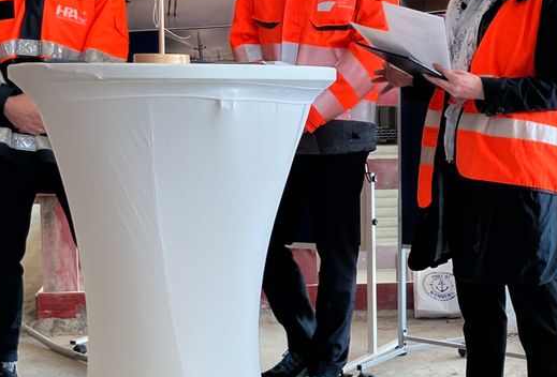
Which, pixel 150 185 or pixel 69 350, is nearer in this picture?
pixel 150 185

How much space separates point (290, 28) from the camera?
2.56 metres

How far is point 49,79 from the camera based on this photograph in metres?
1.51

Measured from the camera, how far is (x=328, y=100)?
2466 millimetres

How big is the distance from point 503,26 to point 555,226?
0.51 meters

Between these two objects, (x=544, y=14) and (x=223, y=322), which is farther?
(x=544, y=14)

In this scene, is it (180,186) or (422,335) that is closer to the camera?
(180,186)

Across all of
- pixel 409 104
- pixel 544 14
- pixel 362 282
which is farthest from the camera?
pixel 362 282

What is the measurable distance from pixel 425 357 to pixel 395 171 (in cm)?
101

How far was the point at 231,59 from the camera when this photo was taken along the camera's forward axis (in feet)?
11.3

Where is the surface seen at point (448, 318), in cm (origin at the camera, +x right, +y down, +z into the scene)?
(78, 60, 402)

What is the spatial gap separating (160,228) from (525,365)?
212 centimetres

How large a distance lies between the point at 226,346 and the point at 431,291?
247cm

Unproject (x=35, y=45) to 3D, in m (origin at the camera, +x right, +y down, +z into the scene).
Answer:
(-0.69, -0.41, 2.52)

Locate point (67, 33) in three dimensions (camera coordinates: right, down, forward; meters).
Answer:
(-0.61, -0.45, 2.53)

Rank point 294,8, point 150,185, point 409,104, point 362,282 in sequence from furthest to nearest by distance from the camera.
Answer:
point 362,282, point 409,104, point 294,8, point 150,185

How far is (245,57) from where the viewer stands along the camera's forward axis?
2.72m

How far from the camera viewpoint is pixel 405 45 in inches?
76.2

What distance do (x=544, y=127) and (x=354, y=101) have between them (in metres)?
0.60

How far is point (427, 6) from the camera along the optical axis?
3148 mm

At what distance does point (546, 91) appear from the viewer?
78.2 inches

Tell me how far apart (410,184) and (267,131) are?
5.69 ft

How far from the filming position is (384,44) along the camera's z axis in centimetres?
194
